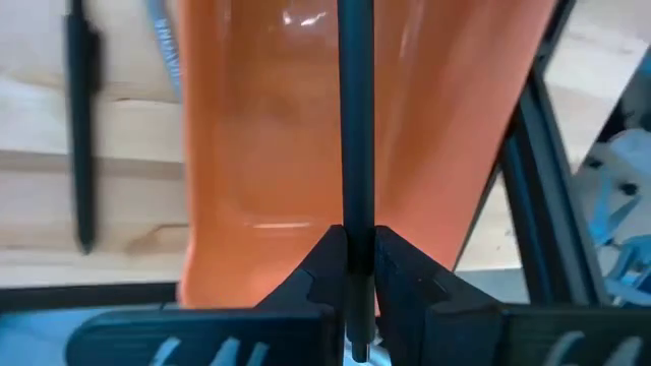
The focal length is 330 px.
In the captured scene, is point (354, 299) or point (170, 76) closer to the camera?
point (354, 299)

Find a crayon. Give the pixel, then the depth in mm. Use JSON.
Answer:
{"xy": [169, 49], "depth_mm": 174}

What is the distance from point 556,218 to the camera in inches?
5.95

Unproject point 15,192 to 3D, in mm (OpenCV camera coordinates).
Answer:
(-180, 5, 186)

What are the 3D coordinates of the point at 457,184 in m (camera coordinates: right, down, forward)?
(0.071, 0.000, 0.186)

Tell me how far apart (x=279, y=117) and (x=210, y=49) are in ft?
0.178

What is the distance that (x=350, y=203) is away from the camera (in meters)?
0.095

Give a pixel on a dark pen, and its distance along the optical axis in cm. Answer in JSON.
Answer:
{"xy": [354, 102], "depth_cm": 8.7}

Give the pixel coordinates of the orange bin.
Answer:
(447, 153)

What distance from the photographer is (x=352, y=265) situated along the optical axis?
0.320 ft

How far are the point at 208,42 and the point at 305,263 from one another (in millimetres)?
145

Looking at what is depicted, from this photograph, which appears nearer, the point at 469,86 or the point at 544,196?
the point at 544,196

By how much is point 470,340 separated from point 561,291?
0.136 m

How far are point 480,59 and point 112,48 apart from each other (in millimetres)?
188

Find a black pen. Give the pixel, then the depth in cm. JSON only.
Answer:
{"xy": [78, 132], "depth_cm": 17.6}

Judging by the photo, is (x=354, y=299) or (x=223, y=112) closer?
(x=354, y=299)

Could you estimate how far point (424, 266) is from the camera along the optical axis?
75 mm

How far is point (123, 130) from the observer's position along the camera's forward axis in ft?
0.612

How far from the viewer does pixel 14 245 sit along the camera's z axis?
0.199 metres

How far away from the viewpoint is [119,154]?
0.192 metres

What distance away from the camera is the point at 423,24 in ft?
0.640
